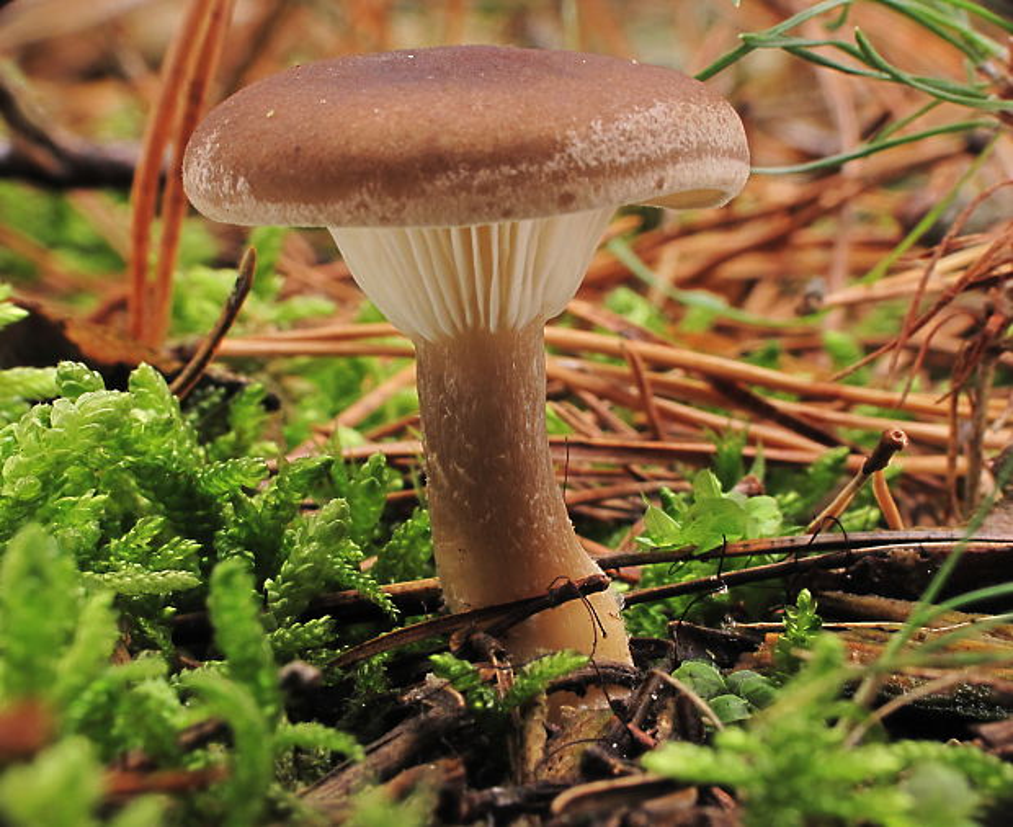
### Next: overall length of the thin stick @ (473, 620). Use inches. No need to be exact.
Looks like 1 inch.

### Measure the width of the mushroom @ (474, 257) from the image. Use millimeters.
Around 49 millimeters across.

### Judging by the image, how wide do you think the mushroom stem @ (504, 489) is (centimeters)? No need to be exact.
Somewhere near 1 centimeter.

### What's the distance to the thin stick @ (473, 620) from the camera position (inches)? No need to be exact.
Its depth is about 5 inches.

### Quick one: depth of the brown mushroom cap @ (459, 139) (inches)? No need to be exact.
Looks like 4 inches.

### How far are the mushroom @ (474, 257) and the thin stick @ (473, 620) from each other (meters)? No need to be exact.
About 0.03 meters, straight-line.

